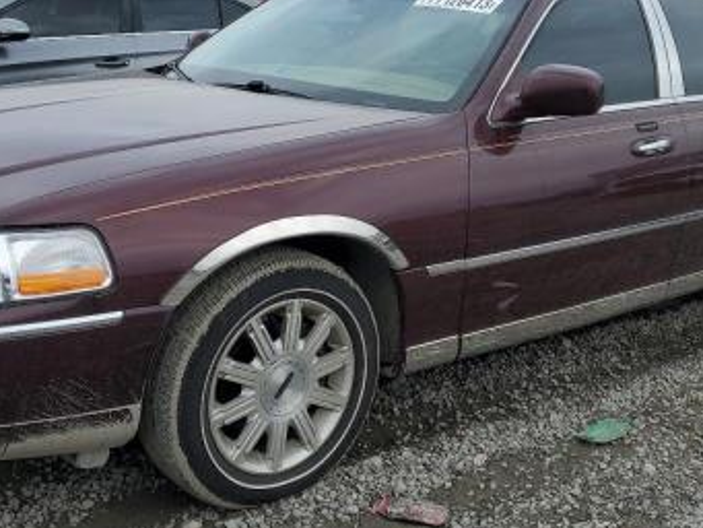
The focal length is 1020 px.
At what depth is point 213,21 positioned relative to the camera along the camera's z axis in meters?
7.68

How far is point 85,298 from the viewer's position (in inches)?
101

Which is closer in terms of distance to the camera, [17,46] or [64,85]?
[64,85]

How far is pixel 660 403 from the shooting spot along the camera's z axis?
4084 millimetres

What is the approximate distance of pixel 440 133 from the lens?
3282 mm

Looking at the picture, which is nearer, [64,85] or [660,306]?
[64,85]

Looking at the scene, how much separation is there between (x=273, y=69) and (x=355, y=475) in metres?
1.56

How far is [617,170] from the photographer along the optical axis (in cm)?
381

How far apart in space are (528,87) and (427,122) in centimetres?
37

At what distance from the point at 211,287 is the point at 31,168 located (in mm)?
586

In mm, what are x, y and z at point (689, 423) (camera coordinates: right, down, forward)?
(1285, 606, 3922)

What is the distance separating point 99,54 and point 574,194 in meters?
4.27

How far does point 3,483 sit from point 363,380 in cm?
116

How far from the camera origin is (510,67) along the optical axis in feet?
11.6

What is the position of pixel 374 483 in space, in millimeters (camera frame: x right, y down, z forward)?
(72, 703, 3287)

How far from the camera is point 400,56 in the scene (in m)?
3.68

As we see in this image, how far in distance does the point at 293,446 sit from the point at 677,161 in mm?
1986

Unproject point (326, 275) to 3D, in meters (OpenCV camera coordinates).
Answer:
(-0.07, 0.03, 3.01)

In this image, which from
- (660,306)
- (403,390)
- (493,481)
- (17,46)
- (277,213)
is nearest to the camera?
(277,213)

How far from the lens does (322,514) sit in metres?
3.10

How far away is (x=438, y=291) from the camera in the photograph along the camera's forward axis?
130 inches

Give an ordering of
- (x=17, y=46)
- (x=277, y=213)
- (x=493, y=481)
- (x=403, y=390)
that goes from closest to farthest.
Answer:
(x=277, y=213) → (x=493, y=481) → (x=403, y=390) → (x=17, y=46)

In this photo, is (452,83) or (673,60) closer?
(452,83)
